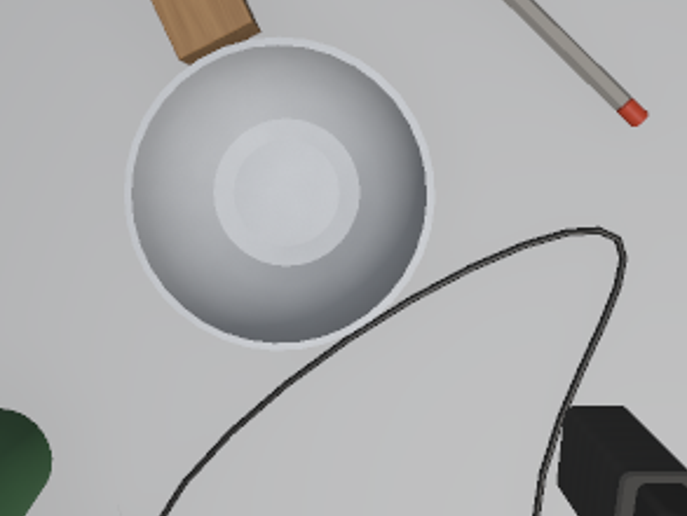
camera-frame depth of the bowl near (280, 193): The photo places the bowl near (280, 193) at a depth of 348 mm.
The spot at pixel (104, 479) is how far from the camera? By my estimate, the spot at pixel (104, 479) is 371 mm from the camera.
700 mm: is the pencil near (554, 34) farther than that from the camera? No.
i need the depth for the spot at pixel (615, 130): The spot at pixel (615, 130) sits 346 mm from the camera.
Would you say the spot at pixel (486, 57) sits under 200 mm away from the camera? No.
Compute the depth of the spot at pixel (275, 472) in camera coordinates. The spot at pixel (275, 472) is at a depth of 369 mm.
